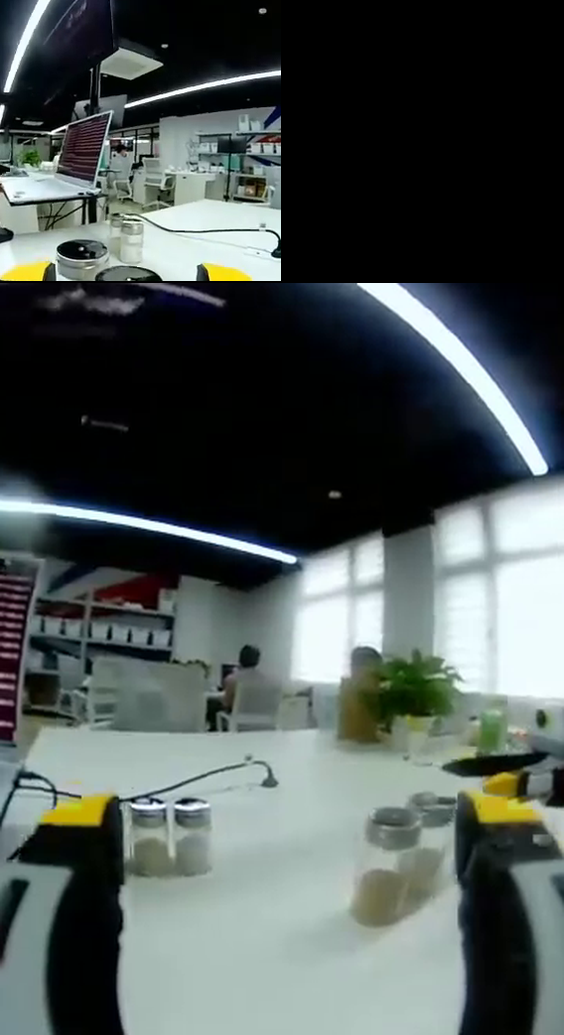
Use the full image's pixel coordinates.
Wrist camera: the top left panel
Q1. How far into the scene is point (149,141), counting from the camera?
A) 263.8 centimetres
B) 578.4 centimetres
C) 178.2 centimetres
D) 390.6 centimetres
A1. B) 578.4 centimetres

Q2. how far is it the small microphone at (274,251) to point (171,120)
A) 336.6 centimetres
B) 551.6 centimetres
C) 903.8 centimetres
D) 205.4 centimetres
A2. B) 551.6 centimetres

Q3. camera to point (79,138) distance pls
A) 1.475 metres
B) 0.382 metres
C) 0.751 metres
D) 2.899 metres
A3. C) 0.751 metres

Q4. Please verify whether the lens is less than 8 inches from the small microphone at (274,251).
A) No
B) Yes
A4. A) No

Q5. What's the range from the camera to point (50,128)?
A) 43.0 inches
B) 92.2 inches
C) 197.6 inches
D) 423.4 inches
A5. C) 197.6 inches

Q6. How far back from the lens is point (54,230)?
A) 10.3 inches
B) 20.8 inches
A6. B) 20.8 inches

